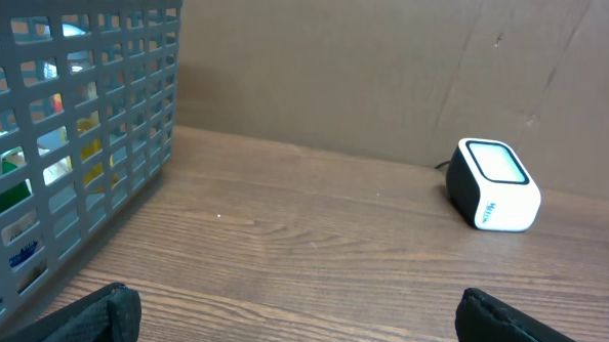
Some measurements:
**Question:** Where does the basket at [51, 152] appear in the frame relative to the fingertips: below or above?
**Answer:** above

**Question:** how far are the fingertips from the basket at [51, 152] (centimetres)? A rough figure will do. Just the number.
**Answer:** 22

